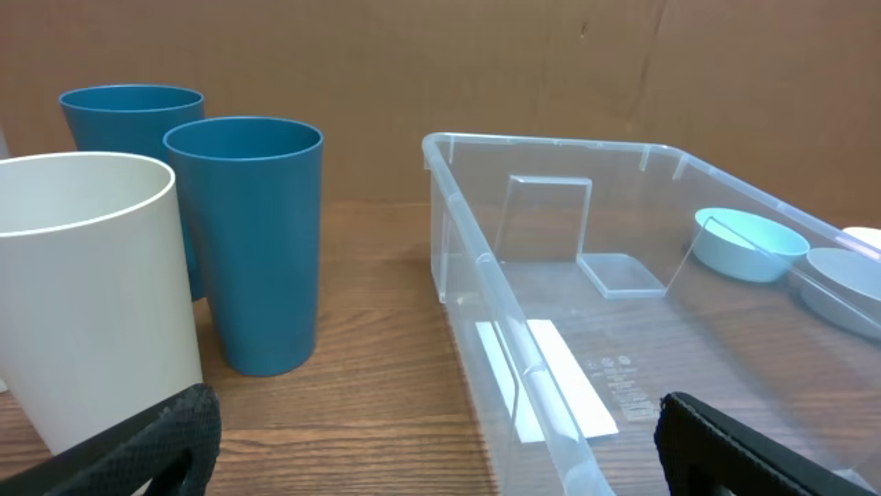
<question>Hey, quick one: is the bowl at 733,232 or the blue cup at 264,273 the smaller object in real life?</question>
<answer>the bowl</answer>
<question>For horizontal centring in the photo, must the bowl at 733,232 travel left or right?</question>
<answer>left</answer>
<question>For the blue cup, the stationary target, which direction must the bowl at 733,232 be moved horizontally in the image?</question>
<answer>left</answer>
